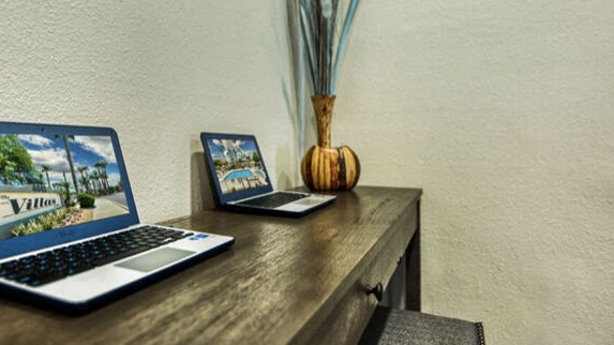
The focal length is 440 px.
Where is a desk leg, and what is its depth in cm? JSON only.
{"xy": [414, 267], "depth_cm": 137.5}
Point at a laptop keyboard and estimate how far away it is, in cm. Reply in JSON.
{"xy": [83, 256], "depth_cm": 52.8}
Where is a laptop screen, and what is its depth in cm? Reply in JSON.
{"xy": [33, 183], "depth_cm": 58.8}
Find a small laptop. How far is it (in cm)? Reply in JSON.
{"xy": [50, 215], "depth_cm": 59.4}
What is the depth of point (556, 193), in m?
1.207
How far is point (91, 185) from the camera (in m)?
0.664
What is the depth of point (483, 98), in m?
1.301
